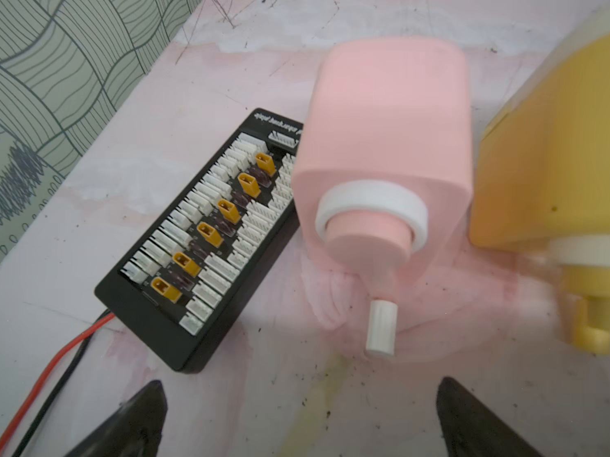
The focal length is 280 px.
Query: How far must I push the gripper forward so the fingertips line up with the pink bottle at <386, 140>? Round it.
Result: 2 centimetres
Query: sideways move needed to align with the yellow bottle at <595, 171>? Round it.
Result: Right: 8 centimetres
Query: How far must I push the gripper forward so the fingertips line up with the connector board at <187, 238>? Round it.
Result: 7 centimetres
Query: The pink bottle at <386, 140> right of the gripper?
Result: Yes
Query: which direction should the robot hand go, and how much, to face the connector board straight on
Round it.
Result: Left: 6 centimetres, then up: 2 centimetres
Query: How far does the hand have to reach forward to get level with the yellow bottle at <595, 171>? Round it.
Result: 1 centimetre
